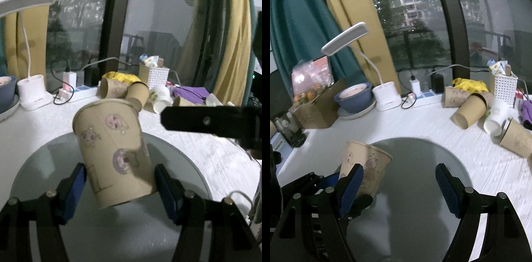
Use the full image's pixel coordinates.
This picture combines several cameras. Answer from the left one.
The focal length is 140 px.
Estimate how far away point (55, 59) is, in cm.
47.5
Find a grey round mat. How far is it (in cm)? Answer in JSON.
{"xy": [177, 157], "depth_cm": 25.6}
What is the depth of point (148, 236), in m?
0.13
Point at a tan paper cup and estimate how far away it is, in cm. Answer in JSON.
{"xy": [113, 150], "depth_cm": 10.2}
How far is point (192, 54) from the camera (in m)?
0.93
